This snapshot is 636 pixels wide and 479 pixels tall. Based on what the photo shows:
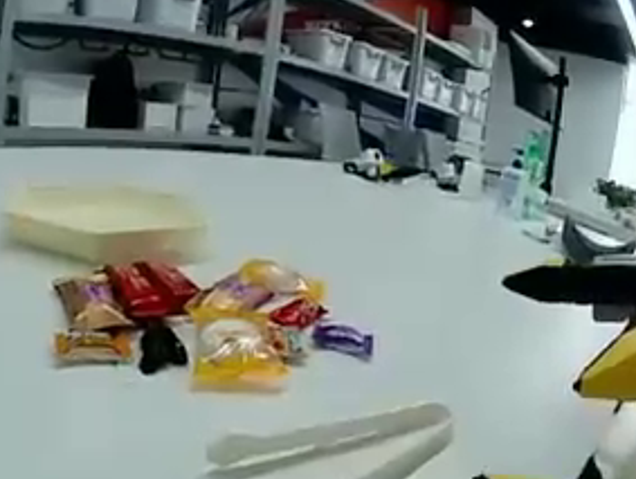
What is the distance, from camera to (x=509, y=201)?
4.454 feet

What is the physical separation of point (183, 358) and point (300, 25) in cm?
345.6

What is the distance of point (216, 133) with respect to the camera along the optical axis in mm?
2730

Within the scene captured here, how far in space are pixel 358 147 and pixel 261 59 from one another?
81.7 cm

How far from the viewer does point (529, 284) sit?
290 millimetres

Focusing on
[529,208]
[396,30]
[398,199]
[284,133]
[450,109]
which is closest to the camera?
[398,199]

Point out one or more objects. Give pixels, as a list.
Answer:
- shallow beige container [104,217]

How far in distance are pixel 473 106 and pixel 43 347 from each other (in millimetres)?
4698

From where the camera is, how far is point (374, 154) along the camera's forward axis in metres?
1.44

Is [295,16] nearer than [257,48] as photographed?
No

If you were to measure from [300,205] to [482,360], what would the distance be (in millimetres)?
497

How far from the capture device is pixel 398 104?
152.06 inches

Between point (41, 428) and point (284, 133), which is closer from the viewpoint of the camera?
point (41, 428)

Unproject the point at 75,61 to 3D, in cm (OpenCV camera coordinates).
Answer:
(-138.4, -110.6, 243.5)

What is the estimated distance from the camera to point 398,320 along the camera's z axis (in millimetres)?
399

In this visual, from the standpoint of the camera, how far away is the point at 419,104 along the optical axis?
150.27 inches

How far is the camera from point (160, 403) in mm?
218

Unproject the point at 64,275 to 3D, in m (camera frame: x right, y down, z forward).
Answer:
(-0.200, 0.027, 0.337)
